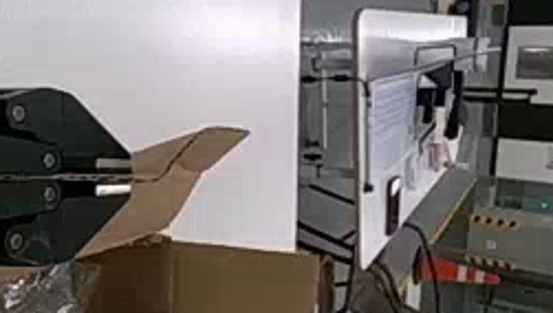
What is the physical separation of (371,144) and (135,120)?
0.782 meters

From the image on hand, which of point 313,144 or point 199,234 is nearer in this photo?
point 199,234

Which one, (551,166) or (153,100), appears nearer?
(153,100)

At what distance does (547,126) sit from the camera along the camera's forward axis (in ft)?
28.241

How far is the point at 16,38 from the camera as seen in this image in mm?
280

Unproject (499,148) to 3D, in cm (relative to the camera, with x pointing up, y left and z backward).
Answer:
(15.5, -442.2, -909.4)

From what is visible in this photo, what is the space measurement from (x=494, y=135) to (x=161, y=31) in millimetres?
9829

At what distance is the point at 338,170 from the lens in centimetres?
119.5

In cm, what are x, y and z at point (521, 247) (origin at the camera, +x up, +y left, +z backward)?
(-147.6, -394.2, -727.2)

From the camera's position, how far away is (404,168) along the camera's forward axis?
130.8cm

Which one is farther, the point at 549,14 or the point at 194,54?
the point at 549,14

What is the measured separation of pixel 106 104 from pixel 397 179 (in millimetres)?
1035

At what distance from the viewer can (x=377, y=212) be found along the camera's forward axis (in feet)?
3.804

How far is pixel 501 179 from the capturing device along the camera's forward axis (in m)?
9.218

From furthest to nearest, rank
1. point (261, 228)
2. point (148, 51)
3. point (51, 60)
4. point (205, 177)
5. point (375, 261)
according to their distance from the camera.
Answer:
point (375, 261) > point (261, 228) > point (205, 177) > point (148, 51) > point (51, 60)

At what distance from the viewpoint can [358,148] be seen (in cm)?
103.5

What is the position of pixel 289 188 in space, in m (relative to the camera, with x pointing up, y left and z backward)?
(-0.037, -0.016, -0.549)

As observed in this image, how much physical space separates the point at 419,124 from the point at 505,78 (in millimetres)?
8628

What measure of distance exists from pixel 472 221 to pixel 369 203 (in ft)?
23.788

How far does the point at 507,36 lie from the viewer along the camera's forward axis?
343.38 inches

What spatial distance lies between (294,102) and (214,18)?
15.3 cm

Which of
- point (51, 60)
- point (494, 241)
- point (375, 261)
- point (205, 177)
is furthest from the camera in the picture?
point (494, 241)

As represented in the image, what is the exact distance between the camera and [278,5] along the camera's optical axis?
0.489 metres
